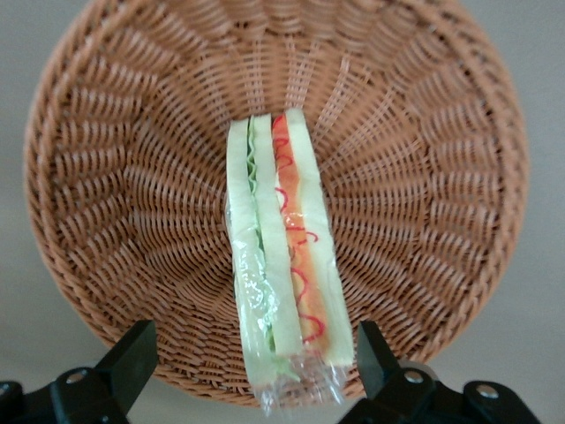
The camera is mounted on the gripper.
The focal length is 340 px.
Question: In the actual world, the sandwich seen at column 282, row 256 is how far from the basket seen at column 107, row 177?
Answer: around 0.145 m

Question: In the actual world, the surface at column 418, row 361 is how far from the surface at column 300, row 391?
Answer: around 0.122 m

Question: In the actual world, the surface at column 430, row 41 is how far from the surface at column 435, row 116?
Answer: around 0.047 m

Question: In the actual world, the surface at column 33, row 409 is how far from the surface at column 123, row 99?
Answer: around 0.173 m

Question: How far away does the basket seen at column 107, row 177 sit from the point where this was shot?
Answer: around 0.231 m

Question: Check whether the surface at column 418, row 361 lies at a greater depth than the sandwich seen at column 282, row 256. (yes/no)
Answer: yes

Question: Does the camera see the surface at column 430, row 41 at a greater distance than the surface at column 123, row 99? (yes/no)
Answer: no

